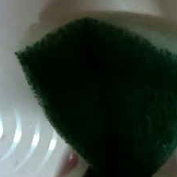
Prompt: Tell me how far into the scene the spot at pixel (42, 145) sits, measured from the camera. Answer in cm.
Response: Looks like 11.3cm.

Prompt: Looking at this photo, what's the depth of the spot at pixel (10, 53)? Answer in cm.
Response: Maybe 9.7cm.

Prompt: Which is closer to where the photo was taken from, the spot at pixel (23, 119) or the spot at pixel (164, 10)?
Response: The closer one is the spot at pixel (164, 10).

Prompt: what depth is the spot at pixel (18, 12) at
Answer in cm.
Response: Roughly 9.2cm from the viewpoint.

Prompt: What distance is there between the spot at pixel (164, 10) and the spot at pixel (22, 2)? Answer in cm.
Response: My estimate is 4.9cm.

